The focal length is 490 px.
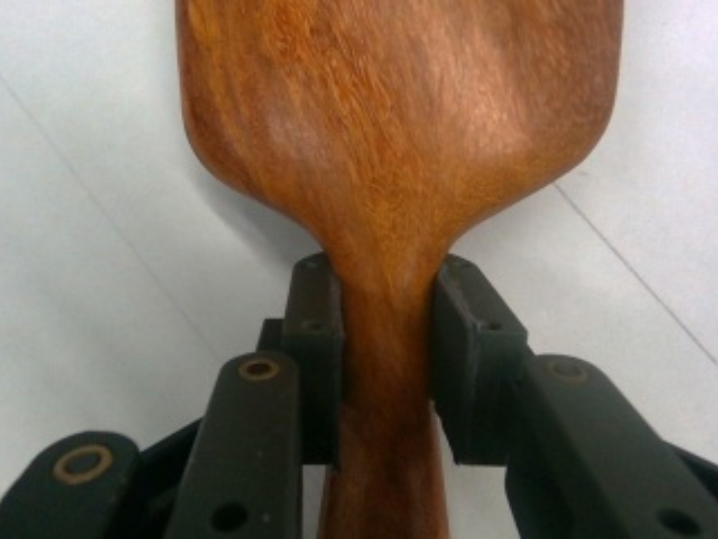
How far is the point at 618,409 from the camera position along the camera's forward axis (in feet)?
0.208

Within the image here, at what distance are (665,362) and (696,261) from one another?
2.6 centimetres

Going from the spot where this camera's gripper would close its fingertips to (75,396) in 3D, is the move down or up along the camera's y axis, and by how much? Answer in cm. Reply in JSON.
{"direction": "down", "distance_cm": 2.6}

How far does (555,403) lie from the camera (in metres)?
0.064

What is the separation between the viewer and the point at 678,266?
0.121 m

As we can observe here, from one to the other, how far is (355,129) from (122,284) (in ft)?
0.264

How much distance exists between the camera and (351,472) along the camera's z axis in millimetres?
83

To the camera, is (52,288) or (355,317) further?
(52,288)

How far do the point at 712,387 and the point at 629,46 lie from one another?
0.086m

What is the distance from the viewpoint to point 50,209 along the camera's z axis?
125mm

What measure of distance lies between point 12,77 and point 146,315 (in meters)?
0.076

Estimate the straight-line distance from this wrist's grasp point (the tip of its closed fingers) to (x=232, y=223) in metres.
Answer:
0.042

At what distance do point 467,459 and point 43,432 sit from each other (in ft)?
0.355

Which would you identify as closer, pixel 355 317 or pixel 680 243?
pixel 355 317

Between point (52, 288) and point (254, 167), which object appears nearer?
point (254, 167)

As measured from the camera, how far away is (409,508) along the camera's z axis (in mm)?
84

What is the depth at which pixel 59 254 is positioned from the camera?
124 mm

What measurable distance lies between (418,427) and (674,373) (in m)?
0.072

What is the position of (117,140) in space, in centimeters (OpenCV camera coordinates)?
(-6.4, -3.4, 12.6)

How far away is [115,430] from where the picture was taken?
0.396ft

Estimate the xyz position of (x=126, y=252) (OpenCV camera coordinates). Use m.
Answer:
(-0.060, -0.004, 0.124)

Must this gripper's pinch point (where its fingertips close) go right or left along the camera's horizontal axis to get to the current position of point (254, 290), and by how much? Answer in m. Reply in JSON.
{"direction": "left", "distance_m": 0.030}

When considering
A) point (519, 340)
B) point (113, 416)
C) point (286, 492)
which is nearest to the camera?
point (286, 492)

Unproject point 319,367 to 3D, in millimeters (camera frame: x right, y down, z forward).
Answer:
(-6, 14, 72)

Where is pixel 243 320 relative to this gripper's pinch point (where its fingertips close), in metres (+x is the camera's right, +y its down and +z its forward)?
(-0.033, 0.006, 0.009)

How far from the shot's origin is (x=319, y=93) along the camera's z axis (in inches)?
3.03

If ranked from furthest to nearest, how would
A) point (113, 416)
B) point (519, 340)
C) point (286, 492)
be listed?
point (113, 416)
point (519, 340)
point (286, 492)
